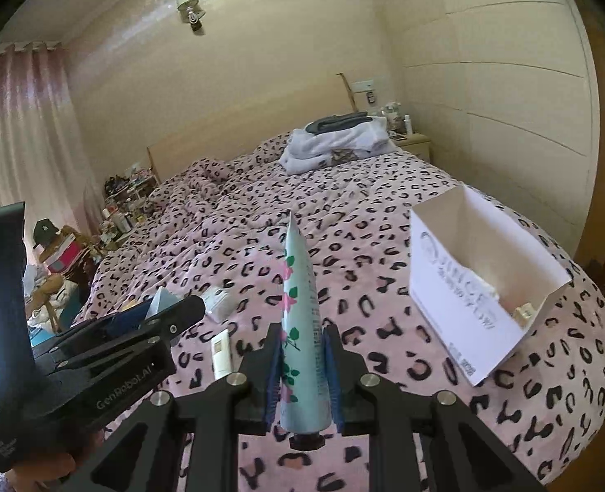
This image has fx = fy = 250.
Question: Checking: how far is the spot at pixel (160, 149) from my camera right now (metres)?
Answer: Approximately 1.7 meters.

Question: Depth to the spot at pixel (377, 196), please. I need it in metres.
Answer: Approximately 0.7 meters.

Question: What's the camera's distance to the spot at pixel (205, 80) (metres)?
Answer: Approximately 1.5 meters.

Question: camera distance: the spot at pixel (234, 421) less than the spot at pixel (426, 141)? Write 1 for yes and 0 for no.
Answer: 1

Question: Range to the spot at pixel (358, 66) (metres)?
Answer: Approximately 1.6 meters.

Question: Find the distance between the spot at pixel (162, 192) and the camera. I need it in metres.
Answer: Approximately 1.3 meters.

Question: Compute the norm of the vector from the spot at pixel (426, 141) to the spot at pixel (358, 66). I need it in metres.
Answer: Approximately 0.8 meters.

